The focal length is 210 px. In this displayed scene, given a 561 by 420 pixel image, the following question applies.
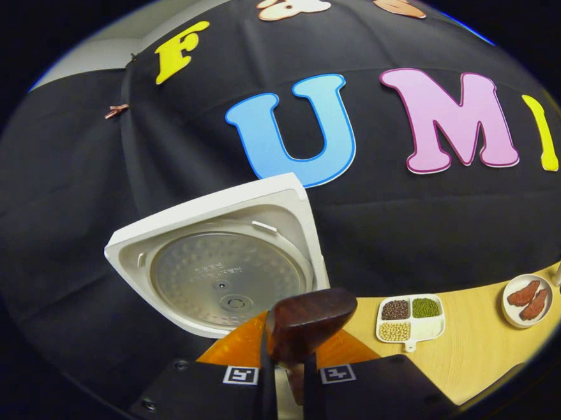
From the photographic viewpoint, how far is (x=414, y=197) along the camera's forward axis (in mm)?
415

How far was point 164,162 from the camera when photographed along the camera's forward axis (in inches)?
21.93

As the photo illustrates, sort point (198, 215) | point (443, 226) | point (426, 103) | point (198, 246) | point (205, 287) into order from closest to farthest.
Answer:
point (198, 215) → point (198, 246) → point (205, 287) → point (426, 103) → point (443, 226)

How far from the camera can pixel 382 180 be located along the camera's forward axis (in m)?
0.43

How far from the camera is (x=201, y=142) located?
53.2cm

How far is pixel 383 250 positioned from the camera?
489 millimetres

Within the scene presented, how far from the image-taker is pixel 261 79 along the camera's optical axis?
42.5 cm

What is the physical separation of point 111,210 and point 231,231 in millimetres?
774

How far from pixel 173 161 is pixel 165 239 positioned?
0.48 meters

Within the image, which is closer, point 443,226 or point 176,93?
point 443,226

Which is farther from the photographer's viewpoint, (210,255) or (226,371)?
(210,255)

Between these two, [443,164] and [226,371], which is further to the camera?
[443,164]

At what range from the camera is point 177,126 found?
1.688 ft

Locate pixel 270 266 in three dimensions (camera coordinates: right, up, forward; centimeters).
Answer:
(-1.1, -6.6, 20.4)

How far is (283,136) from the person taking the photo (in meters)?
0.48

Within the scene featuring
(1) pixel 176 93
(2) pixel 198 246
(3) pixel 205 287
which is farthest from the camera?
(1) pixel 176 93

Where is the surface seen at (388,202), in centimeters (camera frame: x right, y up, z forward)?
(25.8, 2.2, 44.5)

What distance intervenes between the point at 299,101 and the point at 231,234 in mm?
418

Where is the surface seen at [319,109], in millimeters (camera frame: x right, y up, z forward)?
(88, 267, 421)

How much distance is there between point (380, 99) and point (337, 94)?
0.10 metres

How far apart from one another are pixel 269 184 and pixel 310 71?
0.43 m

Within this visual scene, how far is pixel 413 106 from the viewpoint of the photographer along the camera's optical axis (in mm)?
337

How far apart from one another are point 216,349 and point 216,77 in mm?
635
